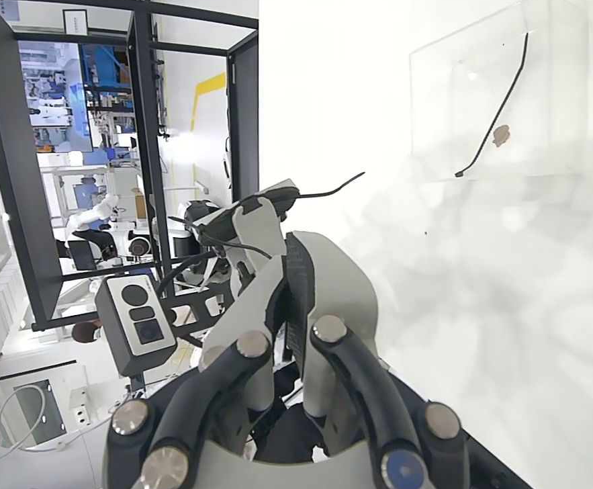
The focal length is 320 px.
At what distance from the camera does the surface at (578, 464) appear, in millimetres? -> 205
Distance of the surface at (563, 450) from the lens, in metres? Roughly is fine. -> 0.21
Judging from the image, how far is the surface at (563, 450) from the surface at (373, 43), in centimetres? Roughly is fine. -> 37
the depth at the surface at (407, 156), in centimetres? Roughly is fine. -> 29
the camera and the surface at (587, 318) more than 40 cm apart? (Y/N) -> N
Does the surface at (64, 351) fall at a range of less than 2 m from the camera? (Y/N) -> N
